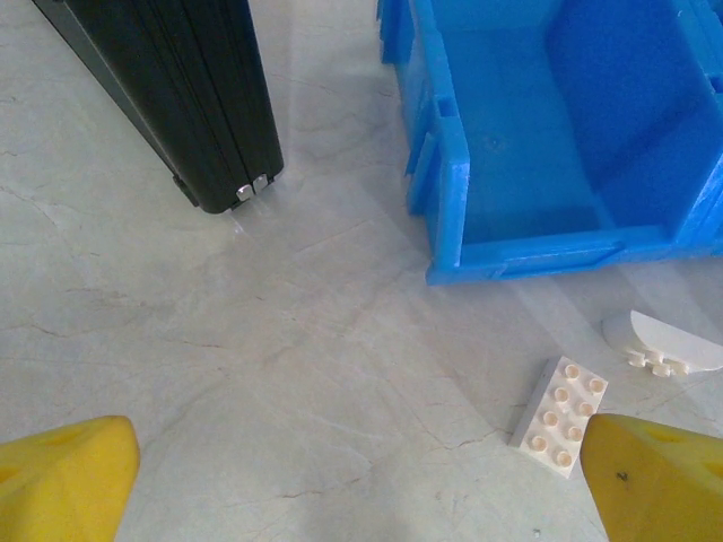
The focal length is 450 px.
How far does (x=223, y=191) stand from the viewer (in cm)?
27.4

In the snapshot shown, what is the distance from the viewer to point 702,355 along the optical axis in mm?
262

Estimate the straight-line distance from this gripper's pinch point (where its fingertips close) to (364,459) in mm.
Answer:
192

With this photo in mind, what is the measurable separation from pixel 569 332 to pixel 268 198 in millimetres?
229

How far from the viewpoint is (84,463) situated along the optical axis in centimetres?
7.7

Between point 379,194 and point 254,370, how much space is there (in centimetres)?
15.0

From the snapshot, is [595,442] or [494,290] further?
[494,290]

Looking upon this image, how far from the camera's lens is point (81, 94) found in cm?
34.2

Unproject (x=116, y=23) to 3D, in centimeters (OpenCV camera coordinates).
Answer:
(-8.6, -9.0, 15.8)

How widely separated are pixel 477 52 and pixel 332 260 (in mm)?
217

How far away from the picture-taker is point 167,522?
0.25m

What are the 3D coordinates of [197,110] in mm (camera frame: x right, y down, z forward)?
(-74, -77, 208)

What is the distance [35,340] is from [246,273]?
0.14 m

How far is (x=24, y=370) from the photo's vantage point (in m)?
0.28

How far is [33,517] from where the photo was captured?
0.07 m

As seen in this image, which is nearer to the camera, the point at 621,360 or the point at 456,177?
the point at 456,177

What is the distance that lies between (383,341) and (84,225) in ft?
0.73

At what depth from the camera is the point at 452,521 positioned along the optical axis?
259mm

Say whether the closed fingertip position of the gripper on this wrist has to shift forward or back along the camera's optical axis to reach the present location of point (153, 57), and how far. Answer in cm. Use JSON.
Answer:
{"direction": "forward", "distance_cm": 8.2}

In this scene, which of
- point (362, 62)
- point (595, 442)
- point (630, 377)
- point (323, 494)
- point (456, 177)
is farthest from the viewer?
point (362, 62)

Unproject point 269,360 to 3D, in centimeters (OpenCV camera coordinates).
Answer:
(-5.5, 5.7, 28.5)

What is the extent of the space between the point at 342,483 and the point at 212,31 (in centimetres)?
24.6

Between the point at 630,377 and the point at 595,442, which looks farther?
the point at 630,377

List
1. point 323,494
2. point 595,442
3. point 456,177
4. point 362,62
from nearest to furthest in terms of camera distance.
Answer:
point 595,442
point 456,177
point 323,494
point 362,62

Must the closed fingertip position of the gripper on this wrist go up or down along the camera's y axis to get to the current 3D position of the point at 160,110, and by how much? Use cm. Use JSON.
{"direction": "up", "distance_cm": 10.8}

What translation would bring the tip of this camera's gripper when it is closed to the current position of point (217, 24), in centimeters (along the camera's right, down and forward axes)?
(-5.8, -13.8, 8.9)

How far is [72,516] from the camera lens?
0.07 meters
